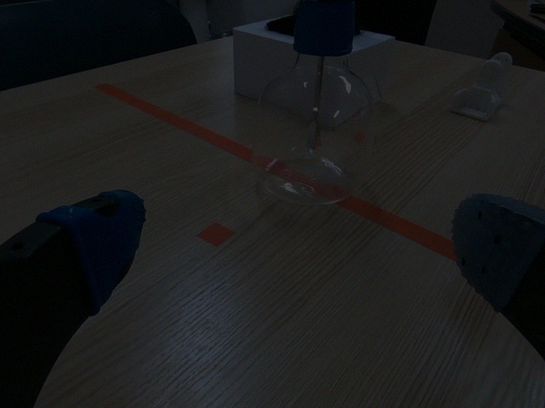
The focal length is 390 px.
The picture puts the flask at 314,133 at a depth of 263 mm.
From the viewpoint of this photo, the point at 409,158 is 378 mm away.
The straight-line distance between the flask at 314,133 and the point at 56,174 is 222 mm.
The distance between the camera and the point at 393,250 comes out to 269 mm.
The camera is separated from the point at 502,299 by 90 mm.
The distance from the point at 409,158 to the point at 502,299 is 305 mm.
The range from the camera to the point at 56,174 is 323 mm.
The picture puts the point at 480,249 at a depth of 96 mm.
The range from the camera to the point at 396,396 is 184 mm.
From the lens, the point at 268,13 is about 2645 mm away.
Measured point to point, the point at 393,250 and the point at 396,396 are 107 mm apart.
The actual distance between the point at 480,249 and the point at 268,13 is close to 2869 mm.
